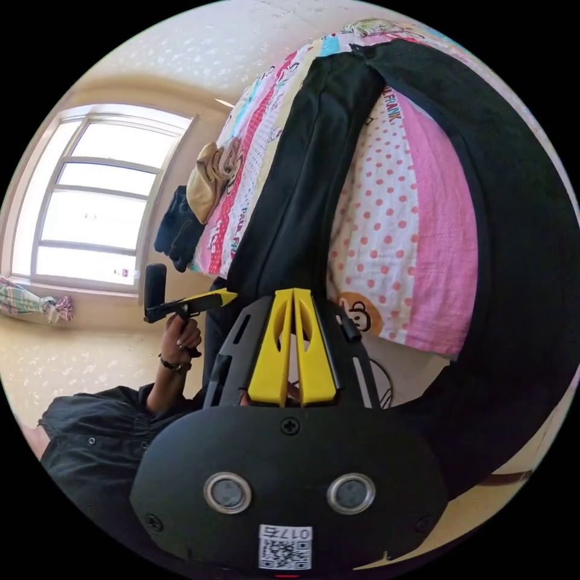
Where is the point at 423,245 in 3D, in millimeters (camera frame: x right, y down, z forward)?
(119, -44, 117)

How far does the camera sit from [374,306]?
0.512ft

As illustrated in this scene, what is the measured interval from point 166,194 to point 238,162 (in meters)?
1.095

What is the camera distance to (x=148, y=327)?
1196 millimetres

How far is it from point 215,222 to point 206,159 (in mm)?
232

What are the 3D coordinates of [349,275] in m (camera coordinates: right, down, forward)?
(0.065, -0.021, 0.171)

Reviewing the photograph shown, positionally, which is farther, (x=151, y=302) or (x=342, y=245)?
(x=151, y=302)

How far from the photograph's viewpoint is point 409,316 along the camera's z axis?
0.434 feet

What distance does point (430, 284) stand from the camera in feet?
0.377

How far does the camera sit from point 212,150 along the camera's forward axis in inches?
17.57

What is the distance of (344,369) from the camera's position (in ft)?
0.219

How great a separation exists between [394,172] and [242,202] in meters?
0.332

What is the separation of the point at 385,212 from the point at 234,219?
1.122ft

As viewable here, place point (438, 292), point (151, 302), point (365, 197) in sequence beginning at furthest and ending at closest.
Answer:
point (151, 302)
point (365, 197)
point (438, 292)

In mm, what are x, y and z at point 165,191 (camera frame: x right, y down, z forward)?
(-1000, -847, 1015)

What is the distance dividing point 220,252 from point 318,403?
1.422 feet

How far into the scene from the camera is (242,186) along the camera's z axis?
1.252 feet

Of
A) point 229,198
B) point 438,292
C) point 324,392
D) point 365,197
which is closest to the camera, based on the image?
point 324,392

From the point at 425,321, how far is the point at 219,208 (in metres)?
0.608

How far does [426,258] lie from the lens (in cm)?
11.6

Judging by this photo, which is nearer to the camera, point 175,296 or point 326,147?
point 326,147

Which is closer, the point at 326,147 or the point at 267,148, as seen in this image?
the point at 326,147

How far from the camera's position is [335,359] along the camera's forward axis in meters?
0.071
